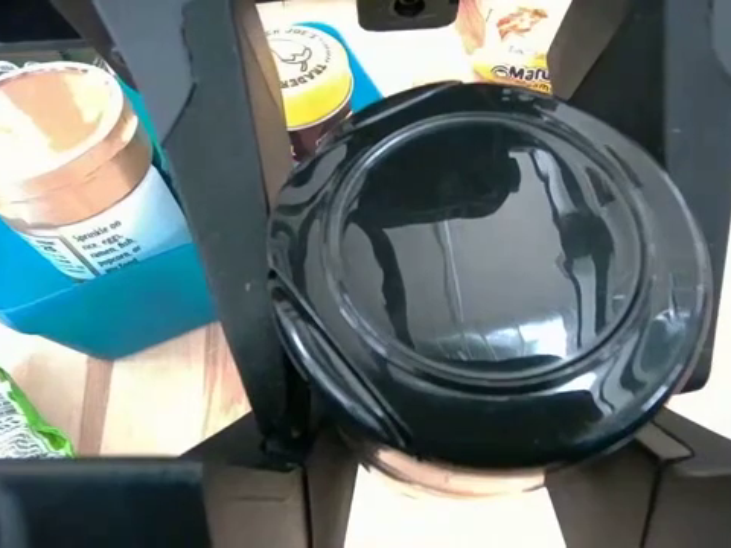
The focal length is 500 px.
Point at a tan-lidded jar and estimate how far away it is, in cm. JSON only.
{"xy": [51, 142], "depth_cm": 16.0}
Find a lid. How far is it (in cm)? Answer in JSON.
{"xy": [311, 58], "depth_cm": 18.0}
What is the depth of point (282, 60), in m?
0.178
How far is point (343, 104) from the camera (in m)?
0.186
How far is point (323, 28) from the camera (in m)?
0.256
